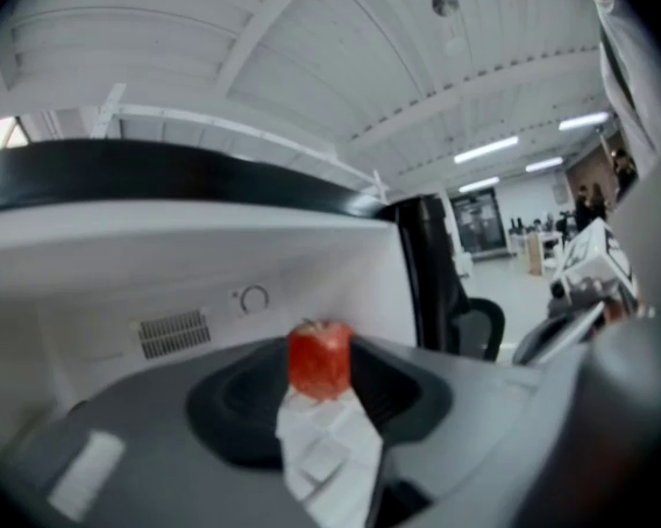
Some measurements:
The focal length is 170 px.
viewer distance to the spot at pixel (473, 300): 40.9 cm
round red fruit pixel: (318, 362)
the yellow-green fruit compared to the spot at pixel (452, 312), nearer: yellow-green fruit not found
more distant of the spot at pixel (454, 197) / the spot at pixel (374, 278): the spot at pixel (454, 197)
